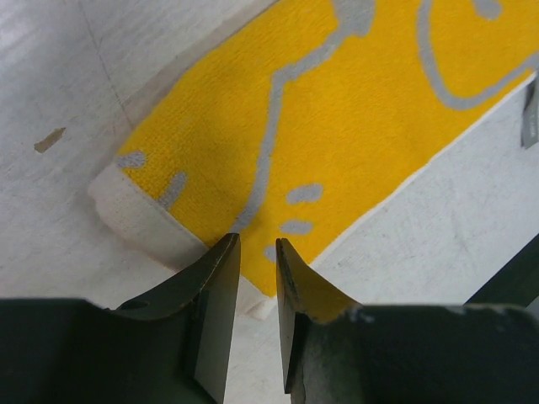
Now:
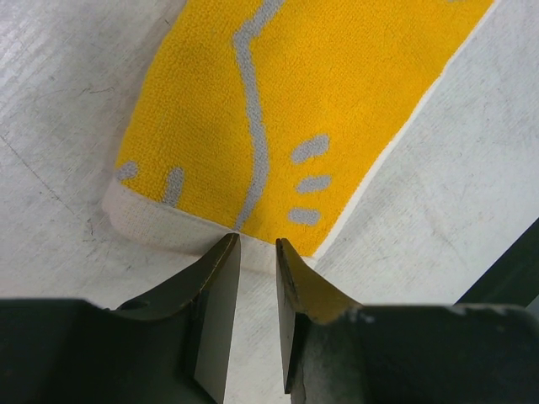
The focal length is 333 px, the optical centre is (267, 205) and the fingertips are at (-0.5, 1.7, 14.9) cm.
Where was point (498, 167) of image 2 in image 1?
[516, 181]
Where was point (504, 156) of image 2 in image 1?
[522, 172]
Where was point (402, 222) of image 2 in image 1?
[432, 224]
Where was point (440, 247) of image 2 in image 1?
[458, 250]
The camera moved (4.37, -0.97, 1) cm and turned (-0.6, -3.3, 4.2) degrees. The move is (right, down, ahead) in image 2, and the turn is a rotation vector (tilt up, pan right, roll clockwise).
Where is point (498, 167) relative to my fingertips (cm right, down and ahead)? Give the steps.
Match in image 1: (516, 181)
Lens distortion: small
Corrected for the turn = (516, 181) rotated by (0.6, 3.3, -4.2) degrees = (545, 157)
Disparity in x = 545 - 498 = 47 px
Pixels from centre = 545 - 267 = 278 px
Depth = (focal length * move right - pixels from centre * move ahead) / disparity = (333 * 4.37 - 278 * 1) / 47 = (1455.21 - 278) / 47 = 1177.21 / 47 = 25.0 cm
Right of the camera ≈ 17.6 cm
Down from the camera ≈ -3.0 cm
From the fingertips = (right, down, depth) - fingertips = (17.6, -3.0, 25.0) - (-0.5, 1.7, 14.9) = (18.1, -4.7, 10.1) cm
If I closed now, would that point be between the fingertips? no
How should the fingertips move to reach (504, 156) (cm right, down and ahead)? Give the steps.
Match in image 1: (522, 172)
Lens distortion: small
Corrected for the turn = (522, 172) rotated by (0.6, 3.3, -4.2) degrees = (551, 147)
Disparity in x = 551 - 504 = 47 px
Pixels from centre = 551 - 267 = 284 px
Depth = (focal length * move right - pixels from centre * move ahead) / disparity = (333 * 4.37 - 284 * 1) / 47 = (1455.21 - 284) / 47 = 1171.21 / 47 = 24.9 cm
Right of the camera ≈ 18.0 cm
Down from the camera ≈ -3.8 cm
From the fingertips = (right, down, depth) - fingertips = (18.0, -3.8, 24.9) - (-0.5, 1.7, 14.9) = (18.5, -5.5, 10.0) cm
If I closed now, would that point be between the fingertips? no
